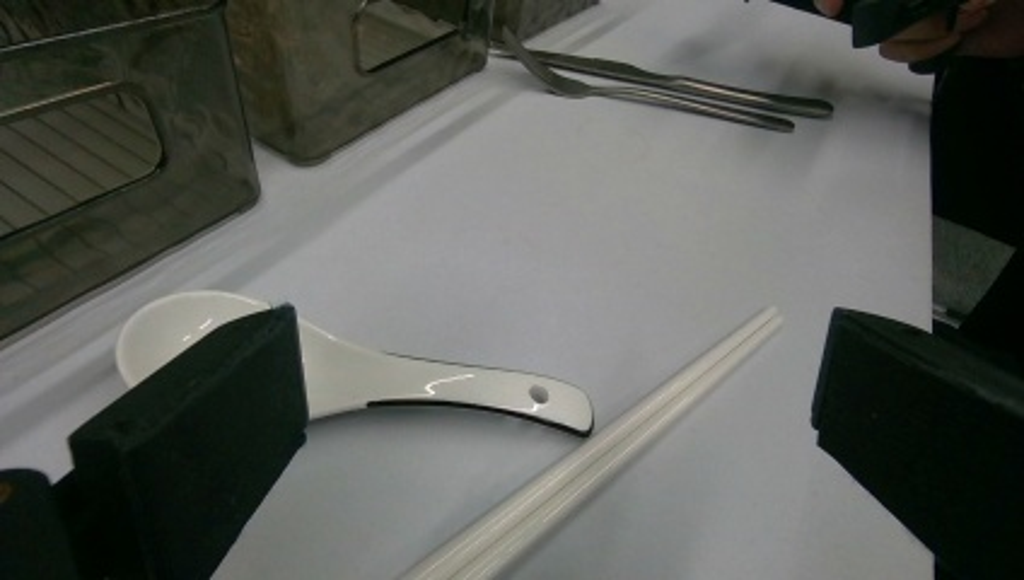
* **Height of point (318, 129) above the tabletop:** 0.7 inches
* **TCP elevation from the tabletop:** 2.6 inches
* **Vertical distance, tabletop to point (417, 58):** 1.1 inches
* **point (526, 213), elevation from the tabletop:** 0.0 inches
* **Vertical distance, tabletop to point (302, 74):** 1.7 inches
